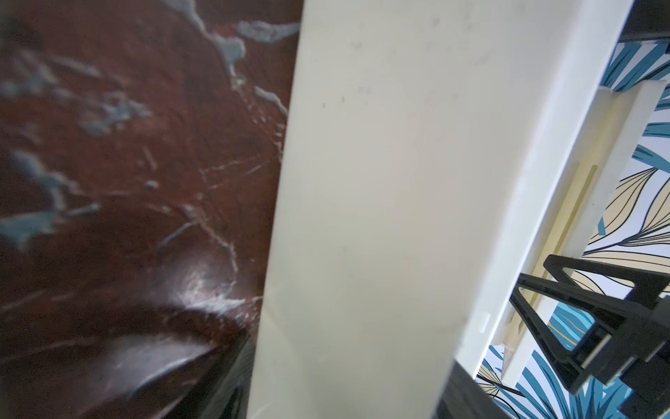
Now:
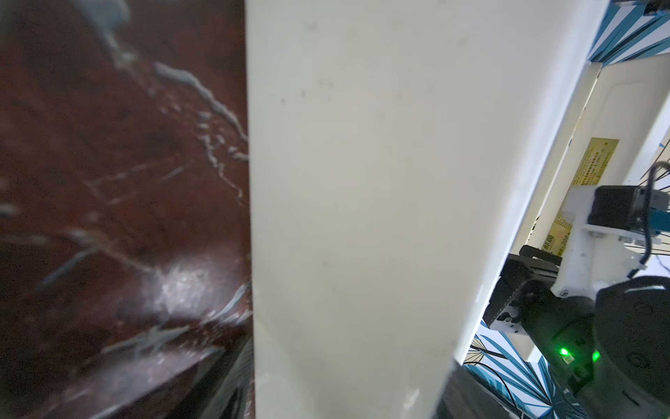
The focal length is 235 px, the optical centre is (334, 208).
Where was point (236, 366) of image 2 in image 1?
on the gripper
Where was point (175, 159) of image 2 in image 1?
[256, 159]
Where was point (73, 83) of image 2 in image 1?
[206, 99]
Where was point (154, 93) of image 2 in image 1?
[251, 108]
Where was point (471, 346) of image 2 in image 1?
[485, 379]
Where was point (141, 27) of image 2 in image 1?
[250, 62]
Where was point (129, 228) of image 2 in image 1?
[219, 209]
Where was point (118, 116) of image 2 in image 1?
[227, 123]
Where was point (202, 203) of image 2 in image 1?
[269, 196]
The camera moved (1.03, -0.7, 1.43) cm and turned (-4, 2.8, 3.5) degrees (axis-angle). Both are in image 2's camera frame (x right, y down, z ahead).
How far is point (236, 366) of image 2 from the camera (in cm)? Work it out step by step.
In image 1: it moves with the camera, so can't triangulate
Depth ≈ 7.8 cm
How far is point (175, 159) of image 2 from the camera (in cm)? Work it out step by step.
In image 1: (256, 159)
Lens distortion: small
Without the rotation = (256, 159) rotated by (4, -2.8, -3.5) degrees = (238, 146)
Disparity in x = 238 - 175 = 63 px
Pixels from centre = 238 - 334 = -96 px
Depth = (focal length × move right - pixels from centre × move ahead) / disparity = (235 × 1.03 - (-96) × 1.43) / 63 = (242.05 - (-137.28)) / 63 = 379.33 / 63 = 6.0 cm
